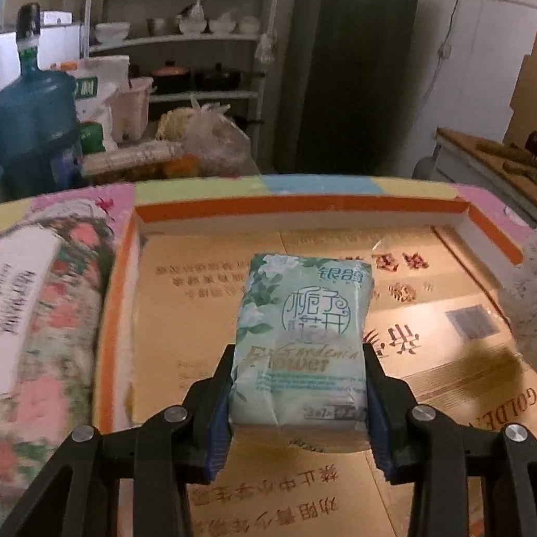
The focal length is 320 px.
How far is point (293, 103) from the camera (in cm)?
166.4
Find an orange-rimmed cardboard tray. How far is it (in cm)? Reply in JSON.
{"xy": [279, 513], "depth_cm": 10.4}
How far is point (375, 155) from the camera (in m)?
1.932
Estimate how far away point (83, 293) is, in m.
0.116
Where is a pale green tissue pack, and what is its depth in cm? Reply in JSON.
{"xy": [299, 388], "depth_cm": 9.5}
